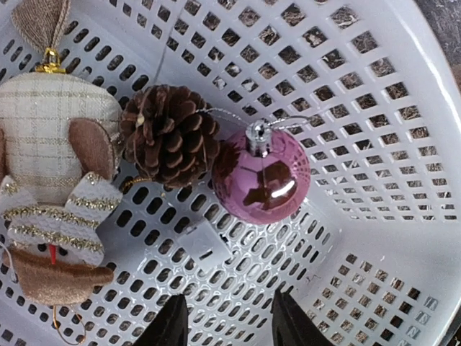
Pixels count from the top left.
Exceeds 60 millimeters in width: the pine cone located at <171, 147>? No
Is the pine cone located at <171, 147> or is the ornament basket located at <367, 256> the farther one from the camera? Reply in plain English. My answer is the ornament basket.
